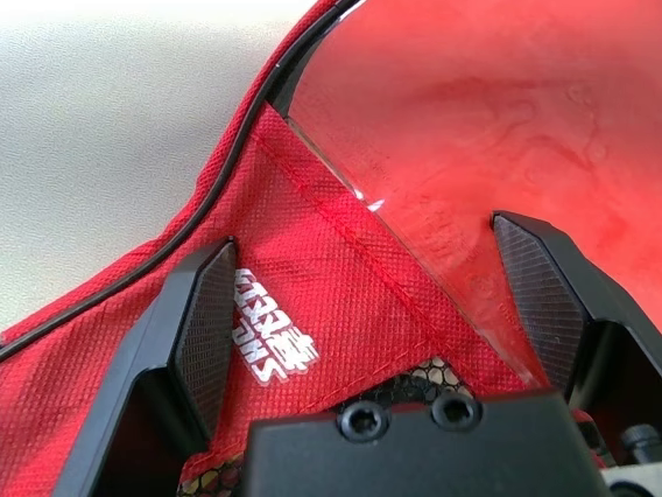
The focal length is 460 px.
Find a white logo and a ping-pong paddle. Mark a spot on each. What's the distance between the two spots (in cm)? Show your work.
White logo: pixel (272, 328), depth ≈ 11.6 cm
Ping-pong paddle: pixel (560, 100), depth ≈ 13.2 cm
Gap across the image ≈ 10.1 cm
Depth gap = 13.2 - 11.6 = 1.6 cm
Straight-line distance = sqrt(gap across the image^2 + depth gap^2) = sqrt(10.1^2 + 1.6^2) = 10.2 cm
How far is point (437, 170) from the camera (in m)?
0.12
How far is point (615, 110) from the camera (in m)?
0.13
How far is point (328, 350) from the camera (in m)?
0.11
